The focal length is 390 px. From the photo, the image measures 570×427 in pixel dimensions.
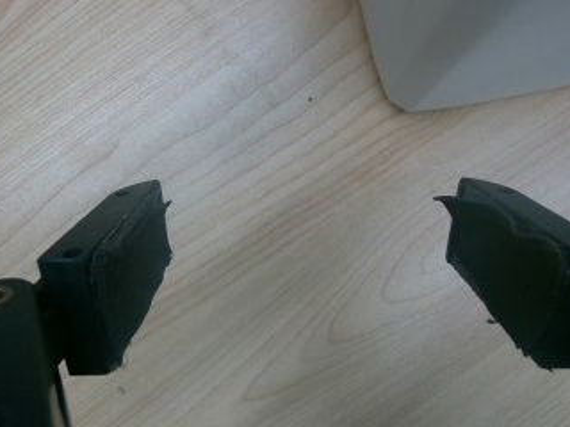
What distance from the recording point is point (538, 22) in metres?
0.110

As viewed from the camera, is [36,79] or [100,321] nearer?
[100,321]

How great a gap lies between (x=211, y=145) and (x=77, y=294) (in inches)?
4.77

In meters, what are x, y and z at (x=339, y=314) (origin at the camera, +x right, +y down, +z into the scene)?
(0.025, 0.046, 0.176)

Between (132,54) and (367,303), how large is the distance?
0.162 metres

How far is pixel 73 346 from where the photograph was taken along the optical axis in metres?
0.074

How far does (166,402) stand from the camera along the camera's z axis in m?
0.172

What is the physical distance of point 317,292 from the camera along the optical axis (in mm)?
176

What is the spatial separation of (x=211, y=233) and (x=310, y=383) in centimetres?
8.1

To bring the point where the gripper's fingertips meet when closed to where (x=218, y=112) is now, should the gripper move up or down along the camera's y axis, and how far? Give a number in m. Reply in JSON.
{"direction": "up", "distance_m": 0.043}

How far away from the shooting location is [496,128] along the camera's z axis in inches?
7.20

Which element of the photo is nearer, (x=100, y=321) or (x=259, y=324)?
(x=100, y=321)

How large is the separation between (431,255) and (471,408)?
0.231 ft

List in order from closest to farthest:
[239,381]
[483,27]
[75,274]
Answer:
[75,274] → [483,27] → [239,381]

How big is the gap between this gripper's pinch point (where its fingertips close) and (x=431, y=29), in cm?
7.0

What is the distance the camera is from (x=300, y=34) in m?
0.186

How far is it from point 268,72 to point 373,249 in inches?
3.84

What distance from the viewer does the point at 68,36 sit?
0.608 ft

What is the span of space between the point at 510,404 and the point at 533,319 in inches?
4.95

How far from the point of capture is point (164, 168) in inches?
7.11

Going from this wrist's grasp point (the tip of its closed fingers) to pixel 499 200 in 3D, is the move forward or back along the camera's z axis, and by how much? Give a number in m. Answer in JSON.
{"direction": "back", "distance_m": 0.020}

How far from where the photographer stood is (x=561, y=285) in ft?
0.230

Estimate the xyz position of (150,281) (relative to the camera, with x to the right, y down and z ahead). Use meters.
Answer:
(-0.033, 0.017, 0.094)

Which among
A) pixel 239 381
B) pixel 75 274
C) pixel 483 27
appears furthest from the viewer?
pixel 239 381

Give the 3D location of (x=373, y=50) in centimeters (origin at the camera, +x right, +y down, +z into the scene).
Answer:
(4.1, -7.5, 17.8)

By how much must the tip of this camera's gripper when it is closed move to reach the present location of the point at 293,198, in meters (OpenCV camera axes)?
(-0.001, -0.002, 0.072)
